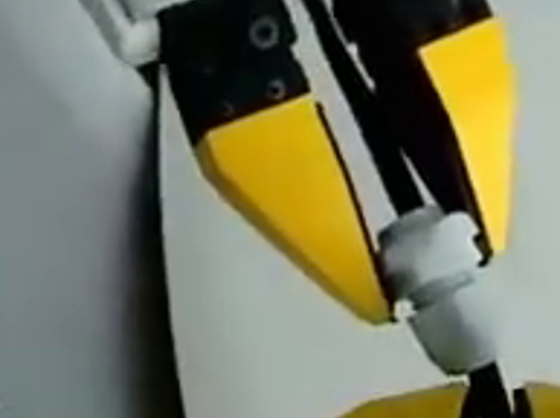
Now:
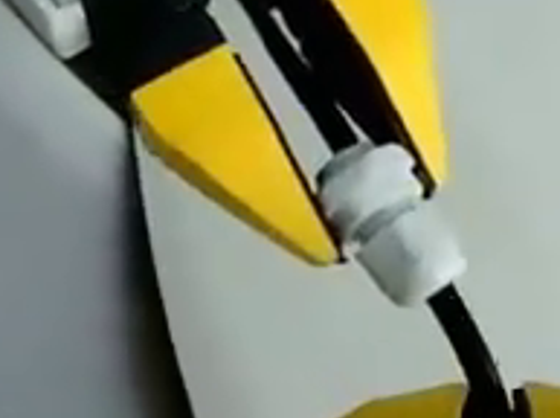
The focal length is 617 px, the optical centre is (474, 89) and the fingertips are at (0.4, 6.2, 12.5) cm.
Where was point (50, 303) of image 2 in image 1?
[53, 271]
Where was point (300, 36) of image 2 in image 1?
[373, 73]
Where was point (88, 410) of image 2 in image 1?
[77, 390]
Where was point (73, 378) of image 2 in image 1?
[66, 354]
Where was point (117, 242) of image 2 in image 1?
[127, 214]
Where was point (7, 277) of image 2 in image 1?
[12, 238]
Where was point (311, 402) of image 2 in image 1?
[309, 409]
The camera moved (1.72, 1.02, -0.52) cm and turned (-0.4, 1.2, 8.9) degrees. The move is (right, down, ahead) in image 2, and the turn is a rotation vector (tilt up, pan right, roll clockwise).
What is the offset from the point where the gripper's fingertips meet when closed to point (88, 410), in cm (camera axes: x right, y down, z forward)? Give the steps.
Same point in image 1: (77, 390)
Lens distortion: too large to triangulate
Depth by eye ≈ 21.3 cm
Right of the camera ≈ -17.7 cm
Down from the camera ≈ 14.7 cm
From the fingertips = (right, down, depth) - fingertips = (-17.7, 14.7, 21.3) - (0.4, 6.2, 12.5) = (-18.1, 8.5, 8.8) cm
Between the fingers? no
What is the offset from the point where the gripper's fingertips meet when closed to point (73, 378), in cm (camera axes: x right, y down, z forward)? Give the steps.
Same point in image 1: (66, 354)
Lens distortion: too large to triangulate
Depth by eye ≈ 21.8 cm
Right of the camera ≈ -18.6 cm
Down from the camera ≈ 13.4 cm
From the fingertips = (right, down, depth) - fingertips = (-18.6, 13.4, 21.8) - (0.4, 6.2, 12.5) = (-19.0, 7.2, 9.3) cm
Between the fingers? no
